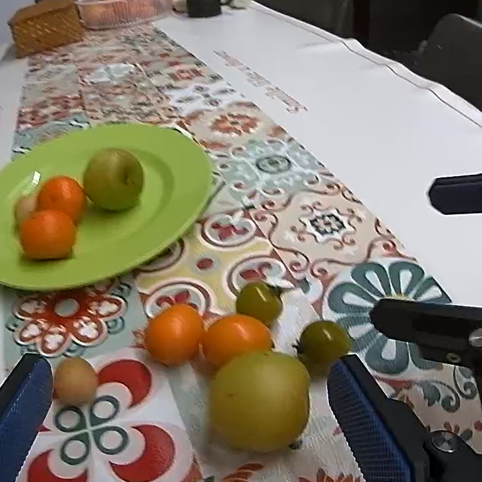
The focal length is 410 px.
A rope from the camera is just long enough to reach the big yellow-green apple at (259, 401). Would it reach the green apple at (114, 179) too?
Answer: no
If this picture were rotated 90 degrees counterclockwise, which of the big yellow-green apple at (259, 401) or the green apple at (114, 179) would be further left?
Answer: the green apple
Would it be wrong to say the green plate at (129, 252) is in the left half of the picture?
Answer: no
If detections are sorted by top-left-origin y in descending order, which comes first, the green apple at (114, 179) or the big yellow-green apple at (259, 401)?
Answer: the big yellow-green apple
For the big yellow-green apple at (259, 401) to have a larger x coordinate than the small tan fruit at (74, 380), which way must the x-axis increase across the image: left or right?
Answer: right
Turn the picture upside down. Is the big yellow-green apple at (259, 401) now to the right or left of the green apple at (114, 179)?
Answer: left
